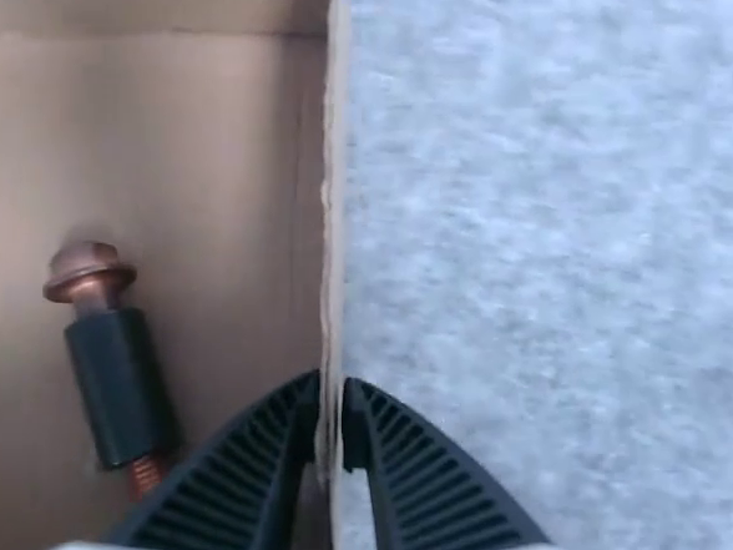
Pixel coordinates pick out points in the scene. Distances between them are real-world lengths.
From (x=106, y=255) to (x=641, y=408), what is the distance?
0.446 ft

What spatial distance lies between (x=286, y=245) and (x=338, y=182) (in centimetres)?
2.1

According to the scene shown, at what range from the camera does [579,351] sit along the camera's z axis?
14.3 centimetres

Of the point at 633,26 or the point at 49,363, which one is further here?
the point at 633,26

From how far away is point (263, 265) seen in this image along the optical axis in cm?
14.4

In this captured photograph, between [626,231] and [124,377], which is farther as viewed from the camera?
[626,231]

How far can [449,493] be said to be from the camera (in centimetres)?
9.0

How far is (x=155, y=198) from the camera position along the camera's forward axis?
14.8cm

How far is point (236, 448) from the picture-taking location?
9.7cm

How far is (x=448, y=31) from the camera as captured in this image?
16.7cm

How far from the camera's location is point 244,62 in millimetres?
157

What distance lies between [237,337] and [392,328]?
4.0cm

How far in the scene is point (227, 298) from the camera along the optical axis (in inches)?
5.59

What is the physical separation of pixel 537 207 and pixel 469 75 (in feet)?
0.144

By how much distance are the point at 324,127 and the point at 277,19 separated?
3.3cm

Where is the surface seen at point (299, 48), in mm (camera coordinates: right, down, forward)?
(-18, -63, 157)

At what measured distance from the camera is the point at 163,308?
142 mm

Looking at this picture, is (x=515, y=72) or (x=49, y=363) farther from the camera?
(x=515, y=72)

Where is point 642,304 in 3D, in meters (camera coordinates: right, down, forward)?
(0.072, 0.008, 0.145)

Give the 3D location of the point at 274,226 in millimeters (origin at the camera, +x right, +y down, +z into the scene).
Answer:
(-24, -13, 146)

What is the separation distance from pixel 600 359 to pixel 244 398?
0.090 m
